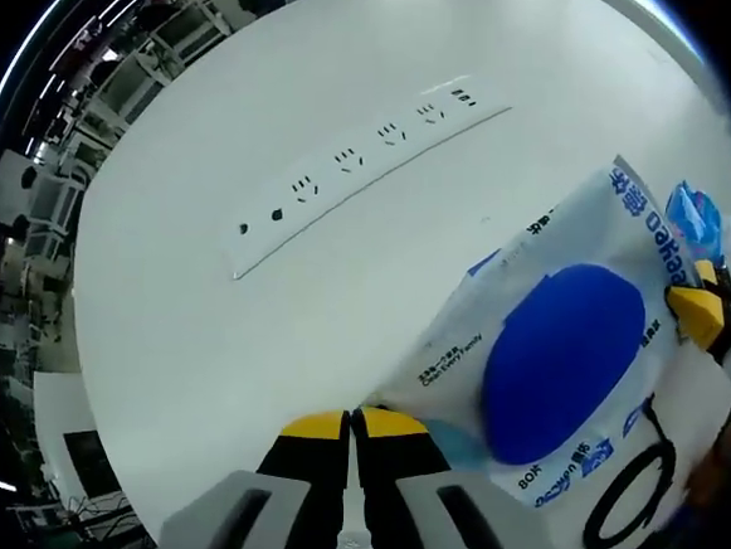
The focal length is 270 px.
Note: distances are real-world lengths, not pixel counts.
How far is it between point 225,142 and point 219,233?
9.7 cm

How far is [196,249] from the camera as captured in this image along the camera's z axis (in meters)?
0.176

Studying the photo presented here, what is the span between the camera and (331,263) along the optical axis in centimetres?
14.8

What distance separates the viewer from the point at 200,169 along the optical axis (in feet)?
0.654

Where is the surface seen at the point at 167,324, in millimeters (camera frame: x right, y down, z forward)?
(-160, 38, 170)

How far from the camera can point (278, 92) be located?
0.200 m

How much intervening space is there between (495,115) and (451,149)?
5.1 centimetres

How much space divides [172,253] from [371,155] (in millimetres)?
179

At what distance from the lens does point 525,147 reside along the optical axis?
138mm

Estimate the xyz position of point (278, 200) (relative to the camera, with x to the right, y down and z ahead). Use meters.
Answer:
(-0.057, -0.049, 0.166)

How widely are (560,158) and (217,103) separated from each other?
337mm

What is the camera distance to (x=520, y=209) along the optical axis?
13.1 centimetres

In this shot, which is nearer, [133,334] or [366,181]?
[366,181]

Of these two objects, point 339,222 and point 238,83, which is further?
point 238,83

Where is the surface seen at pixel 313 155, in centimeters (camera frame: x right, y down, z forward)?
(-3.5, -8.2, 16.9)

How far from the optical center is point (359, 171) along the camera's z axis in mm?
157

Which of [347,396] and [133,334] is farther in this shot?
[133,334]

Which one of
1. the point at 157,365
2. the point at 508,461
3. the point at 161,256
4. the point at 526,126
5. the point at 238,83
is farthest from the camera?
the point at 238,83

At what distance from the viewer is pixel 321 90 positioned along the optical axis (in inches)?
7.34

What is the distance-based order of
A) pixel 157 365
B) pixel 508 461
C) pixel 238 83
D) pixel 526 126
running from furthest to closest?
pixel 238 83
pixel 157 365
pixel 526 126
pixel 508 461

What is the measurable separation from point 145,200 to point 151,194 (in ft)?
0.045

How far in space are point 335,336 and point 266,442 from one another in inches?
3.28

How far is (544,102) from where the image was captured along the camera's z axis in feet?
0.464
